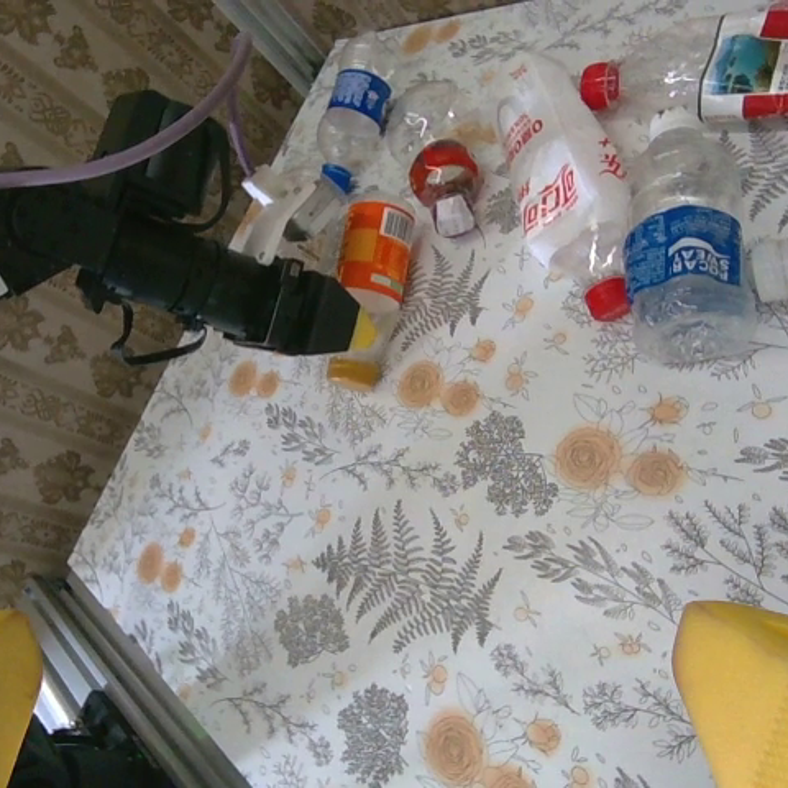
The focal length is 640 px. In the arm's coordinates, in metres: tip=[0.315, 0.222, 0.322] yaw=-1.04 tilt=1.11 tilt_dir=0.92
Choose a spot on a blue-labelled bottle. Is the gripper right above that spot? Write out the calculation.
Blue-labelled bottle: pixel (688, 271)
Spot straight below the gripper: (739, 724)
Offset right in the picture ≈ 0.049 m (measured parallel to the ground, though from here the point appears left of the landing spot)
Offset up in the picture ≈ 0.209 m
Picture right, in the arm's axes = (cos(yaw), sin(yaw)) = (cos(-1.04), sin(-1.04)) = (0.506, -0.862)
Picture up, in the arm's axes = (-sin(yaw), cos(yaw)) = (0.862, 0.506)
Move = offset right × picture right + offset up × picture up = 0.049 × (0.506, -0.862) + 0.209 × (0.862, 0.506) = (0.205, 0.064) m
New position = tip + move = (0.315, 0.222) + (0.205, 0.064) = (0.520, 0.286) m
Distance to move = √(0.205² + 0.064²) = 0.215 m
Lined up (within 0.02 m)? 0.215 ≥ 0.02, so no
